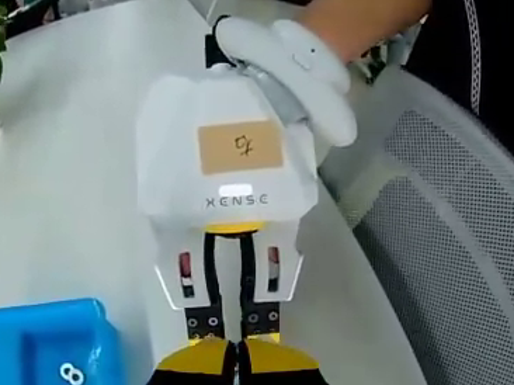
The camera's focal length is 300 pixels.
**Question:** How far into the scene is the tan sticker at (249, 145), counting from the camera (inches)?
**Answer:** 3.7 in

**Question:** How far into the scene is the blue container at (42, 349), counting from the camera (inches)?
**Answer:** 8.1 in

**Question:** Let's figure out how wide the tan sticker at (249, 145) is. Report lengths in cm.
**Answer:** 1.5 cm

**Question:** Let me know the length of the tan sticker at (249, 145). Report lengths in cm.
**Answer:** 2.7 cm

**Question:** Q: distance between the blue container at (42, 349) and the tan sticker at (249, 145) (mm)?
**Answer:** 261 mm

